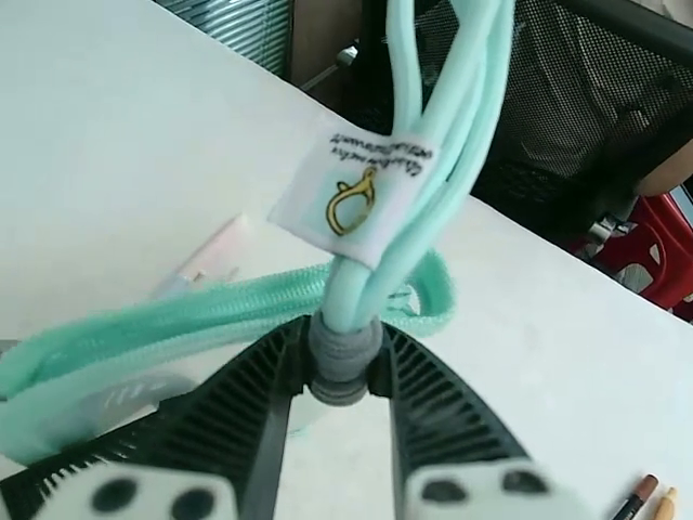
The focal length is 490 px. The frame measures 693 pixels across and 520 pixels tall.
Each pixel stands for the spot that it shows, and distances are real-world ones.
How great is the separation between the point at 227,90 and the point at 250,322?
0.39 metres

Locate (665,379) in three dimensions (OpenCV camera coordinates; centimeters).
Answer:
(26.9, 10.4, 42.7)

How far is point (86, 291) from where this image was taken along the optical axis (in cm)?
33.6

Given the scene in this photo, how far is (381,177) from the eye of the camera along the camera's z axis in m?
0.11

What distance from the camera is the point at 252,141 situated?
1.494ft

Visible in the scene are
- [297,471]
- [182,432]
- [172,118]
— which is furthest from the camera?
[172,118]

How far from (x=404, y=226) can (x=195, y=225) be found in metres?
0.31

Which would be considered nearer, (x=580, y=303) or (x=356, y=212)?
(x=356, y=212)

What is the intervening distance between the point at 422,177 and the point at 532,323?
1.161 feet

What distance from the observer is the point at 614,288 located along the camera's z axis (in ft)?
1.55

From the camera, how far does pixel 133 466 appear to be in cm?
8.0

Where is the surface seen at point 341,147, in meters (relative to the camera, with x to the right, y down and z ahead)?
(-0.004, -0.027, 0.116)

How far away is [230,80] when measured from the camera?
1.616 ft

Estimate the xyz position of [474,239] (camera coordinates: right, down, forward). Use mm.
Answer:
(111, -19, 460)

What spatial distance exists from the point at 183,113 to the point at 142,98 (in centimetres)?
3.9

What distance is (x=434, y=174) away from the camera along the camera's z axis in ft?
0.35

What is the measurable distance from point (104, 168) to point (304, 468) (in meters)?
0.28

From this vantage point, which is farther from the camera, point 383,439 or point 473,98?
point 383,439

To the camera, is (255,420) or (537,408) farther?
(537,408)

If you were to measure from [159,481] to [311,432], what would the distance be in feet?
0.84

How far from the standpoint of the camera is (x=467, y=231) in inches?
18.22

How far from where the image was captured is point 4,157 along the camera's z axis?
1.238 ft

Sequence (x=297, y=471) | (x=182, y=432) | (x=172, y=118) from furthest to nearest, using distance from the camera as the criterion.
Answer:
(x=172, y=118), (x=297, y=471), (x=182, y=432)
